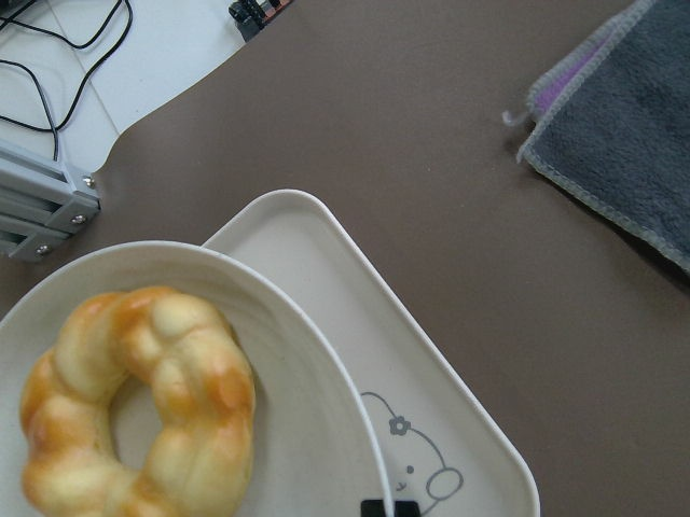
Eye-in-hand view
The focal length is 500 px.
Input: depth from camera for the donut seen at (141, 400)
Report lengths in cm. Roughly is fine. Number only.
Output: 21
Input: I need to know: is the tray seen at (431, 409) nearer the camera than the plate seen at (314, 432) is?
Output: nope
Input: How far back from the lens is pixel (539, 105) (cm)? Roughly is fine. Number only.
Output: 25
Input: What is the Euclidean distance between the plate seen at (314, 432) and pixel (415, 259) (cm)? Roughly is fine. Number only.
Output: 11
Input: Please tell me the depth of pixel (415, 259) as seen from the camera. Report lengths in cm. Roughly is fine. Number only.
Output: 27
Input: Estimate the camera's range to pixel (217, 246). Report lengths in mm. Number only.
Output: 296
